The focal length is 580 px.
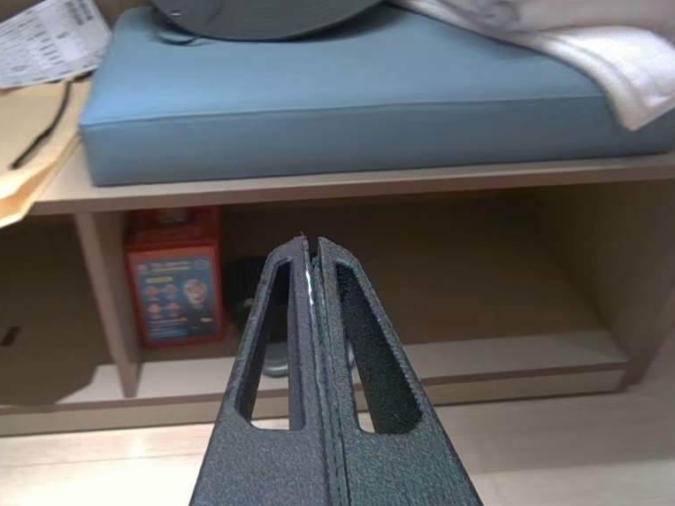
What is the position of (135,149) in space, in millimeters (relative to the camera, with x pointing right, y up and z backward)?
(-229, 118, -639)

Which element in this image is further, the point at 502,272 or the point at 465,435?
the point at 502,272

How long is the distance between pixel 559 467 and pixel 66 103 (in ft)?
3.003

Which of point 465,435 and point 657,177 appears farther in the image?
point 465,435

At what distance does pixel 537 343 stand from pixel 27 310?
34.41 inches

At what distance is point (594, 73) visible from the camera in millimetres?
721

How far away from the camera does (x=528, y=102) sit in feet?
2.319

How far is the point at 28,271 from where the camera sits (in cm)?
104.1

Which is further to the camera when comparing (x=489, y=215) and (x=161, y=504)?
(x=489, y=215)

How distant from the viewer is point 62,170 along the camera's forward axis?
67.9 cm

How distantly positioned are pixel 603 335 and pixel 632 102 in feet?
1.466

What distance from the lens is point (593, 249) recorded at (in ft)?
3.447

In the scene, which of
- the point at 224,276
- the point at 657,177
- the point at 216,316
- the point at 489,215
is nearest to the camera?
the point at 657,177

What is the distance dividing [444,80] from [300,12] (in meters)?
0.223

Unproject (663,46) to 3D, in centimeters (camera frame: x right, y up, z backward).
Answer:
(38.7, 24.7, -76.5)

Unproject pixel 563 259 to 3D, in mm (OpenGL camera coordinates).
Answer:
(413, -14, -1137)

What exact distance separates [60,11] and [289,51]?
1.533 ft

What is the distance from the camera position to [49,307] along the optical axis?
973 mm

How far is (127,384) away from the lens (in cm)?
82.6

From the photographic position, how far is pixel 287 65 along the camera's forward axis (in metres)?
0.719

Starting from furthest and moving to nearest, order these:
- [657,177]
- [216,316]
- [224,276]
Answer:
[224,276] → [216,316] → [657,177]

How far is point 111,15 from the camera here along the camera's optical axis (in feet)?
3.209

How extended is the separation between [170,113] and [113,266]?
9.45 inches
